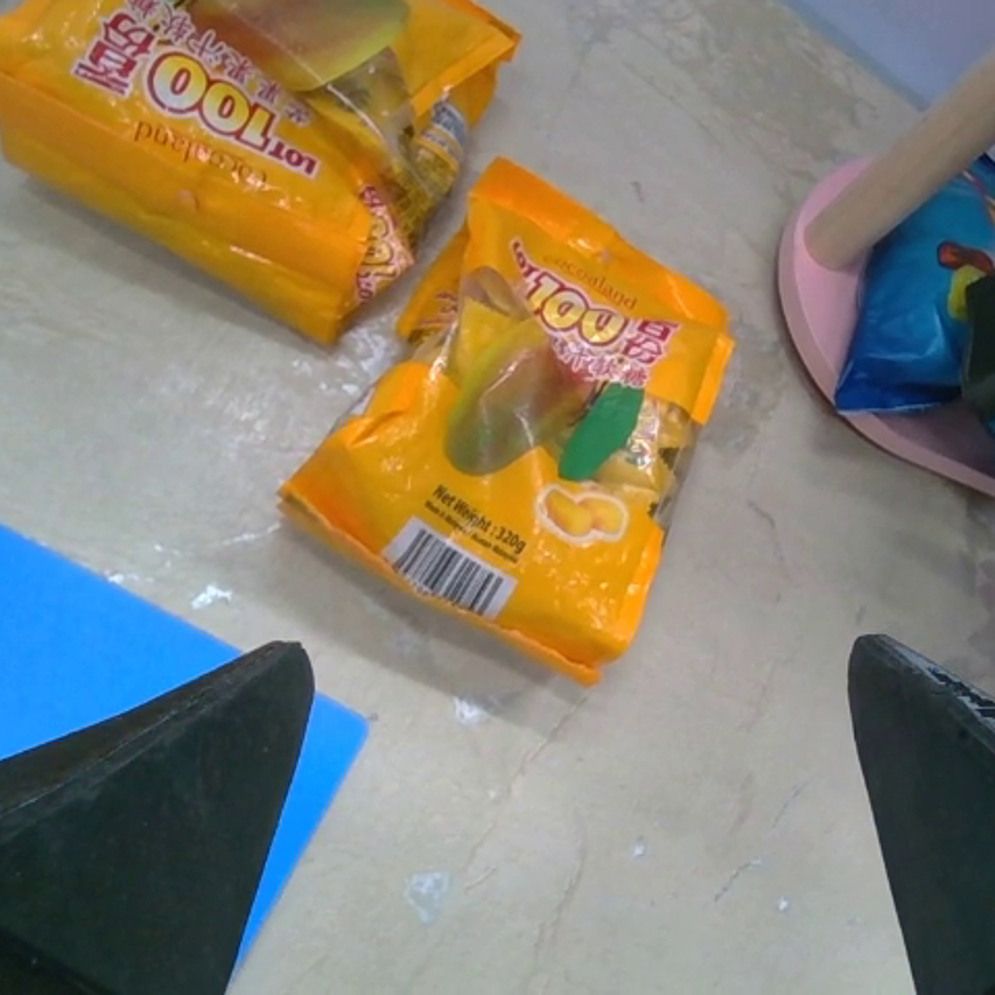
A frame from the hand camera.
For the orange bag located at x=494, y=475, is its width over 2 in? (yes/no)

yes

